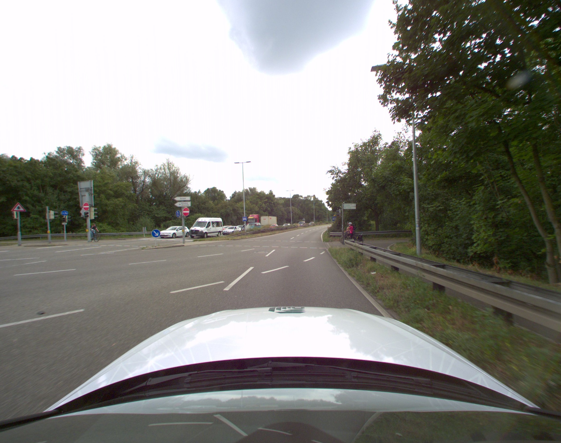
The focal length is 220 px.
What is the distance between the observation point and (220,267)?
818 centimetres

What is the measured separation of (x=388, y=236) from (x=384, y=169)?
11155 mm

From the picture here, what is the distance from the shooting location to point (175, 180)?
181 ft

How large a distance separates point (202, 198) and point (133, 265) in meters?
50.7

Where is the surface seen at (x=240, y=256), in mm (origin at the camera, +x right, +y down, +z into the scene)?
(-1972, 1726, 10898)

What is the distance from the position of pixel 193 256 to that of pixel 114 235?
3267 cm

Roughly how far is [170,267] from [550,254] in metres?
11.5

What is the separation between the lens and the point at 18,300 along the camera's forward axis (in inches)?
179

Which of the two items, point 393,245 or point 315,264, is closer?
point 315,264

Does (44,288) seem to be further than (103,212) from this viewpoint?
No

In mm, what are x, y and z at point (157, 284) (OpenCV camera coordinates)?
(-3195, 1607, 5743)

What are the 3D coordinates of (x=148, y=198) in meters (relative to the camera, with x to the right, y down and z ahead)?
(-31.33, -5.32, 52.90)

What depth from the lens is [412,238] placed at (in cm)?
1458

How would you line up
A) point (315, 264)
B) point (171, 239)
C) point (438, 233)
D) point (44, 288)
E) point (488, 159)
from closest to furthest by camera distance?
point (44, 288) < point (315, 264) < point (438, 233) < point (488, 159) < point (171, 239)

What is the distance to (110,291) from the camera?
203 inches

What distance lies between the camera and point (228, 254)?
1195 centimetres

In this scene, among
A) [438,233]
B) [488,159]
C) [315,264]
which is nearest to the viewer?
[315,264]

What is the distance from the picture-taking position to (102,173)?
4027cm

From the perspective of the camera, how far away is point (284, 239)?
23.8m

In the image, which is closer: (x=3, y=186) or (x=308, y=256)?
(x=308, y=256)

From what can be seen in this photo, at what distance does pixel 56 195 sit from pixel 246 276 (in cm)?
3988

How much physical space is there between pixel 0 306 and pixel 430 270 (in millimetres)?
8207

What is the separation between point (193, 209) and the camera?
53.0 meters
